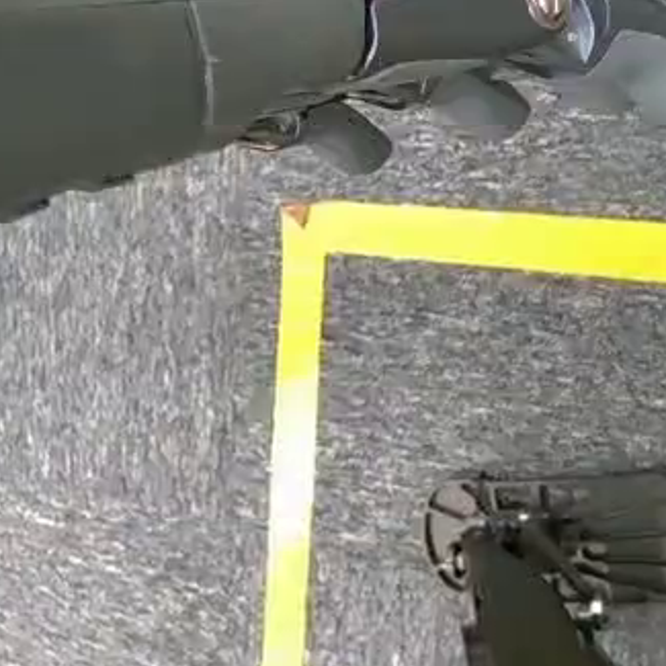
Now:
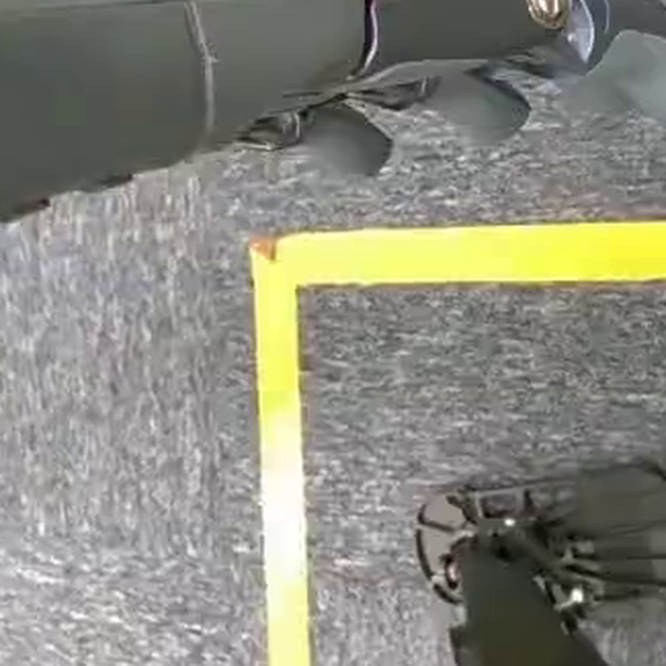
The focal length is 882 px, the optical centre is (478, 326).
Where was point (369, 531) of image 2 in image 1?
[377, 509]
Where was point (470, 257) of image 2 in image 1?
[506, 243]
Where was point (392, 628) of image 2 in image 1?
[391, 606]
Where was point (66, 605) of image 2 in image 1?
[64, 549]
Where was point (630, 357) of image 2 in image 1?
[661, 361]
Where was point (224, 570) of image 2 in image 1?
[226, 532]
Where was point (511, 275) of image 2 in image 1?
[547, 265]
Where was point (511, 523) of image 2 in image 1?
[524, 518]
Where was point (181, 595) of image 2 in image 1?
[181, 551]
